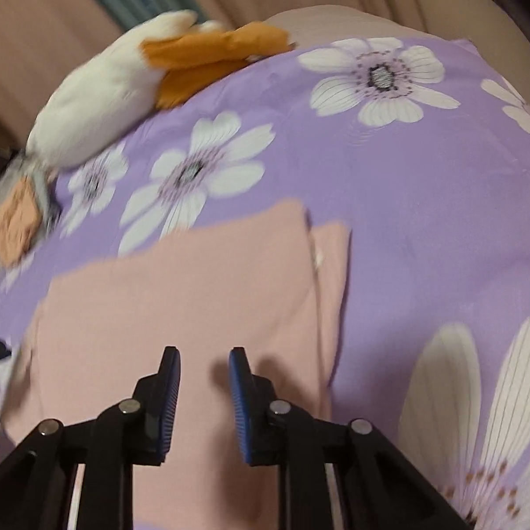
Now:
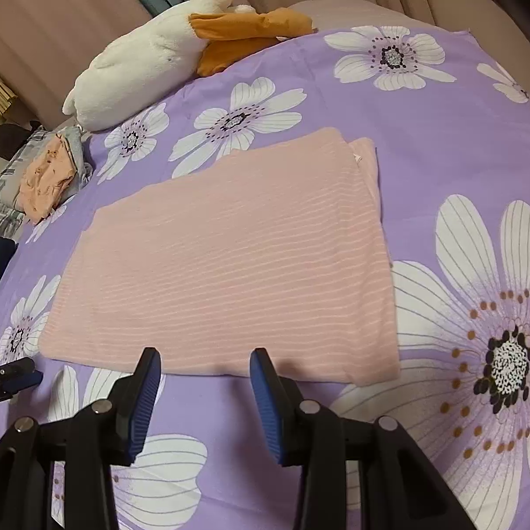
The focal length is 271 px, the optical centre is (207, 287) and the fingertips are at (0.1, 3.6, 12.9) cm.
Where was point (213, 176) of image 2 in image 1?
[149, 268]
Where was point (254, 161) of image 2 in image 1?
[195, 253]
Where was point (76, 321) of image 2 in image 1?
[36, 397]
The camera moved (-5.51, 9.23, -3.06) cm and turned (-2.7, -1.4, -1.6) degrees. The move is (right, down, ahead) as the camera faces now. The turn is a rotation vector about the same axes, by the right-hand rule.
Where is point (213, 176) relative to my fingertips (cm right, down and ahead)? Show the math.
Match in image 1: (149, 268)
Lens distortion: too large to triangulate
Estimated depth ≈ 28.7 cm
Right of the camera ≈ 0.7 cm
Down from the camera ≈ -12.5 cm
Offset = (right, down, depth) − fingertips = (0.7, -12.5, 28.7) − (0.1, 3.6, 12.9) = (0.6, -16.1, 15.8) cm
Is that point where the fingertips would close? no
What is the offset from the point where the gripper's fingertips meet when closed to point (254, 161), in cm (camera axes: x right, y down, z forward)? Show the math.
Match in image 1: (195, 253)
Lens distortion: too large to triangulate
Estimated depth ≈ 26.3 cm
Right of the camera ≈ 5.0 cm
Down from the camera ≈ -13.4 cm
Offset = (right, down, depth) − fingertips = (5.0, -13.4, 26.3) − (0.1, 3.6, 12.9) = (4.9, -17.0, 13.4) cm
Is that point where the fingertips would close? no
